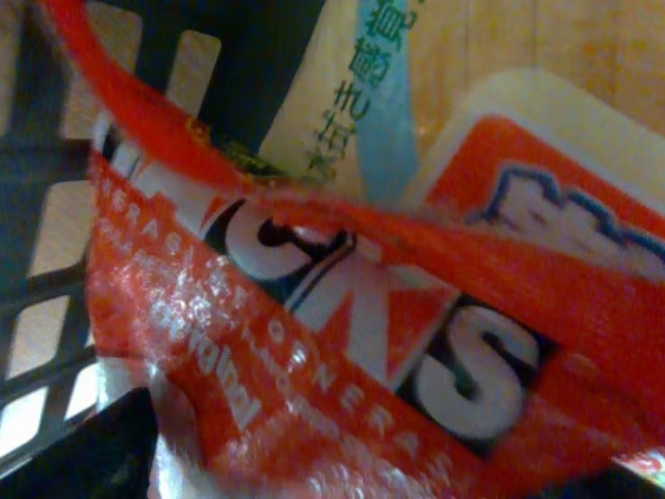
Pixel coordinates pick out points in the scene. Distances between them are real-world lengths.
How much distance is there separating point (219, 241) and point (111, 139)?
0.121ft

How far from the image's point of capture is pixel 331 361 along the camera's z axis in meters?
0.066

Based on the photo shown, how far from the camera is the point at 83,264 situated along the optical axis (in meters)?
0.115

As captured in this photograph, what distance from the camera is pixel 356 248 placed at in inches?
2.78

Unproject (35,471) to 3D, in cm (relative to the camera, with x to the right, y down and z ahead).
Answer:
(-4.1, 3.0, 6.0)

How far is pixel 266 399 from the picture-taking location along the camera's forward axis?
7.1 centimetres

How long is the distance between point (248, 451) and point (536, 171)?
0.227 feet

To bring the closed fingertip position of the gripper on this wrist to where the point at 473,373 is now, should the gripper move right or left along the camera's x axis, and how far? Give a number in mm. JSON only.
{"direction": "right", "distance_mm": 22}

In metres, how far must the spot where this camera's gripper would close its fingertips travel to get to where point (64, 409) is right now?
0.101

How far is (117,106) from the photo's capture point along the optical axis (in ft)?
0.299

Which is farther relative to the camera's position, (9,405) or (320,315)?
(9,405)

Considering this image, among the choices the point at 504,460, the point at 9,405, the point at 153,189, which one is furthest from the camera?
the point at 9,405

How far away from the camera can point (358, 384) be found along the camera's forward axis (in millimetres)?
64

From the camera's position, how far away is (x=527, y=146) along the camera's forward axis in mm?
82

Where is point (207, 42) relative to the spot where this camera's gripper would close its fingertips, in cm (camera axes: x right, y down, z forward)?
(-2.7, -8.3, 1.1)

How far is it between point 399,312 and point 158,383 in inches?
1.93

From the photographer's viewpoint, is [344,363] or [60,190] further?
[60,190]

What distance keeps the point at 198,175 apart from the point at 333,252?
0.031 meters

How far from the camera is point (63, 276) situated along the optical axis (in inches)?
4.41

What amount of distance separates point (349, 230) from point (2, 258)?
0.078m

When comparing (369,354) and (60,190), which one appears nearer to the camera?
(369,354)

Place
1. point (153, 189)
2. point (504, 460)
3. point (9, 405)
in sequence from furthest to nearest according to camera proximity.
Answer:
point (9, 405) → point (153, 189) → point (504, 460)

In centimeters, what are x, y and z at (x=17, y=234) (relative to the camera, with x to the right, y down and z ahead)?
(-6.8, -0.3, 9.4)

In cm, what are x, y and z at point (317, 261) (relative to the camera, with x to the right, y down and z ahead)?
(-0.2, 0.2, 7.1)

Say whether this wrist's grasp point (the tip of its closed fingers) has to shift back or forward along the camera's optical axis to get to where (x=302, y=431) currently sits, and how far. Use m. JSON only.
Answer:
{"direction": "back", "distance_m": 0.028}

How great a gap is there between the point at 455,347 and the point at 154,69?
8.6cm

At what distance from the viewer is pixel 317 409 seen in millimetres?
66
